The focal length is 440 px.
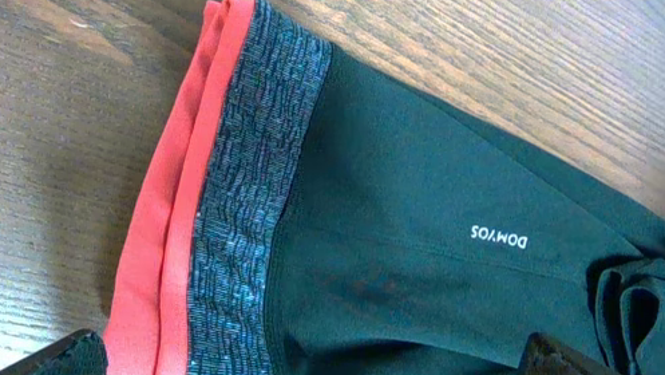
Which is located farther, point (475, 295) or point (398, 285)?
point (475, 295)

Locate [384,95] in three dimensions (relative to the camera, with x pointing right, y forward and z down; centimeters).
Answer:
(2.6, 22.6, -4.7)

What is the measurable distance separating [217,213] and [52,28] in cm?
10.2

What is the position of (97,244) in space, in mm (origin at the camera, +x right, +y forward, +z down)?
(-95, 168, 23)

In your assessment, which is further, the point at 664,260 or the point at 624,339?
the point at 664,260

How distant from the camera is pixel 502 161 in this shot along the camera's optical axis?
0.262 m

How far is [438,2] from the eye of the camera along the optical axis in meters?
0.267

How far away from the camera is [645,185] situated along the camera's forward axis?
33.9cm

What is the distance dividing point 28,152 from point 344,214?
0.137 m

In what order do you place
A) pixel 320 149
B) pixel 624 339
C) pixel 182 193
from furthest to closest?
pixel 624 339 → pixel 320 149 → pixel 182 193

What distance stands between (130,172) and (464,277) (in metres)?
0.181

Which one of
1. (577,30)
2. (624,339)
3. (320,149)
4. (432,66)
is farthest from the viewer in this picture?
(577,30)

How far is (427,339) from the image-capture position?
8.73 inches

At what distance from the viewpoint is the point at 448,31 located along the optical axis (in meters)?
0.268

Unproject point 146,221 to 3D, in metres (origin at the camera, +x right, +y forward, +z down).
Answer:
(-0.067, 0.152, 0.012)

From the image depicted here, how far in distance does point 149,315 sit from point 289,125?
9.6 cm

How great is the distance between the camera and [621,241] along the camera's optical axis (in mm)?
307

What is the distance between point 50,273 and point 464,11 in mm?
265

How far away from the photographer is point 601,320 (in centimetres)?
29.3

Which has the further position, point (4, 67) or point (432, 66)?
point (432, 66)

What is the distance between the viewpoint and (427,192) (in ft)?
0.769

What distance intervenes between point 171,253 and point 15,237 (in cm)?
6.3

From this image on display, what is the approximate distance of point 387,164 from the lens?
222 millimetres
